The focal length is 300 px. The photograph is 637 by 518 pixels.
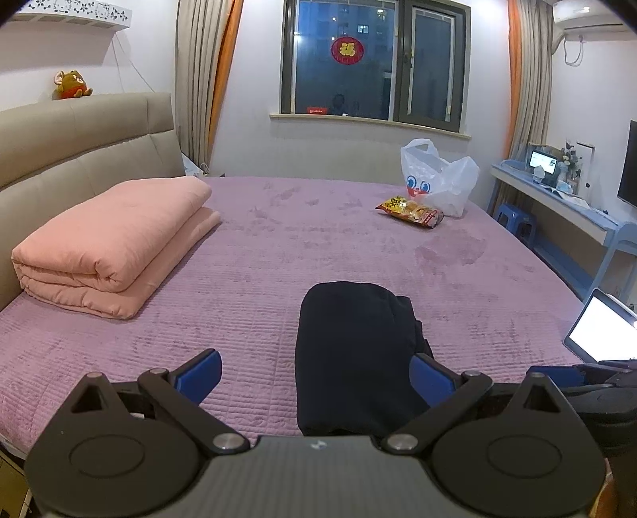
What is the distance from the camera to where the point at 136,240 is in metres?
0.630

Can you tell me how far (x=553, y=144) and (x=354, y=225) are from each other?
2159 millimetres

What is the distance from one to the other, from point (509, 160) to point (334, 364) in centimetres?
254.5

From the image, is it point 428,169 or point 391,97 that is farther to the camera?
point 391,97

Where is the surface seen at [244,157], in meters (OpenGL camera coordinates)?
(-0.597, 1.010, -2.263)

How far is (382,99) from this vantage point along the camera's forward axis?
6.698 ft

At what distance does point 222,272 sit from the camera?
795 mm

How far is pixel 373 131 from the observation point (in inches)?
83.85

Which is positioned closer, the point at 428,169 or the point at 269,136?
the point at 428,169

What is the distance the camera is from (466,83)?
1834 mm

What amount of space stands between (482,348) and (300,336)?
39.4 cm

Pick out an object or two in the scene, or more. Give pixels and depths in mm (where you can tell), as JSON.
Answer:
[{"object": "folded pink quilt", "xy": [115, 243], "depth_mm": 585}, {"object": "small stuffed toy", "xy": [71, 84]}, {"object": "padded beige headboard", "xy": [79, 135], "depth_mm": 846}, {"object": "wide bed", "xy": [358, 239], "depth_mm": 1007}]

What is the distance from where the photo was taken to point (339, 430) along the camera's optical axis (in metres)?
0.379

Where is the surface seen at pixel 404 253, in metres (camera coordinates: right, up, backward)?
(0.283, 0.087, -0.928)

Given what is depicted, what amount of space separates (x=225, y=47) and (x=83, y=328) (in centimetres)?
226.5

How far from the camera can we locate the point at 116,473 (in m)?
0.041

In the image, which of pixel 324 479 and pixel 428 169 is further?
pixel 428 169

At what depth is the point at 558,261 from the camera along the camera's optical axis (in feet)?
5.959
